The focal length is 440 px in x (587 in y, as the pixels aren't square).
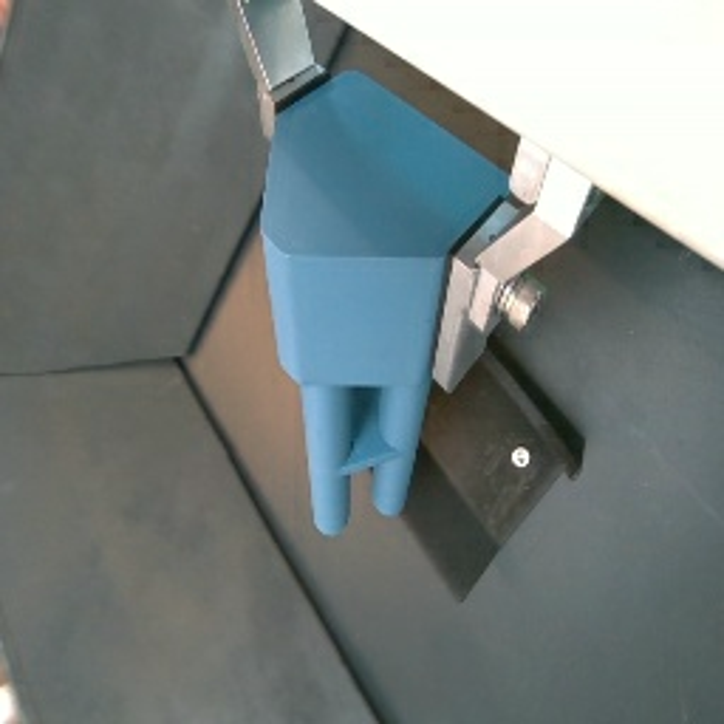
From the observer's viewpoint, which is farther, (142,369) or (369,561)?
(142,369)

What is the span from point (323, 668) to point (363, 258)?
319 mm

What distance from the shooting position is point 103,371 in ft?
1.46

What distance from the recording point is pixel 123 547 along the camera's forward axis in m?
0.38

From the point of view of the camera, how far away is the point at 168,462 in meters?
0.41

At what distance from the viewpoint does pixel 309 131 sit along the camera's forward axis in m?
0.13

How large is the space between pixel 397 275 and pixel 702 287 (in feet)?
0.76

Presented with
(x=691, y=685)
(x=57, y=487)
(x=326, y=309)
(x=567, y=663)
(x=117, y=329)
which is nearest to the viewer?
(x=326, y=309)

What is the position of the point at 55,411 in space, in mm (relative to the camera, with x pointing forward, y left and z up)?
(422, 288, -36)

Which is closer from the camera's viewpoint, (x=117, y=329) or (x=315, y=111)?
(x=315, y=111)

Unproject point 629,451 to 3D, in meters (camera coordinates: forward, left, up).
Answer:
(0.266, -0.168, -0.041)

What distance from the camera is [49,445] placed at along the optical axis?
16.07 inches

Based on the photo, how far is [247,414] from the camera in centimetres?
41.3

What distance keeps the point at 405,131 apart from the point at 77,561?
15.32 inches

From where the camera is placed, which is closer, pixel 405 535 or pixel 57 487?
pixel 405 535

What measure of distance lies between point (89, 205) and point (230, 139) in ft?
0.43

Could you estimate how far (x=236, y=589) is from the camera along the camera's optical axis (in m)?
0.37

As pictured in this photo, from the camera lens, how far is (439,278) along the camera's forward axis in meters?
0.11

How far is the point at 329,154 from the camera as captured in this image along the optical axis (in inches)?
5.03

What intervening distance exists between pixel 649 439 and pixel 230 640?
32.2 cm

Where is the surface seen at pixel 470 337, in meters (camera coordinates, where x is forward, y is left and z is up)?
(0.125, -0.033, 0.005)

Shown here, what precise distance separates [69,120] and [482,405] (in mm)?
365

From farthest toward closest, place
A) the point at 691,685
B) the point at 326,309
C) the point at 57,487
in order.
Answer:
the point at 57,487, the point at 691,685, the point at 326,309
